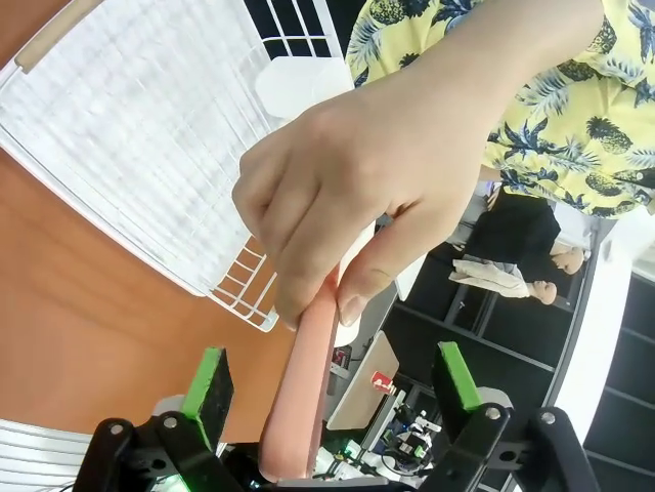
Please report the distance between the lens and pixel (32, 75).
23 centimeters
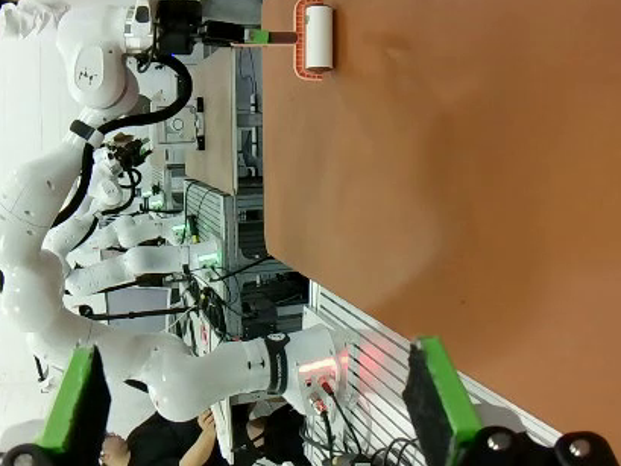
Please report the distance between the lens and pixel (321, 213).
102 centimeters
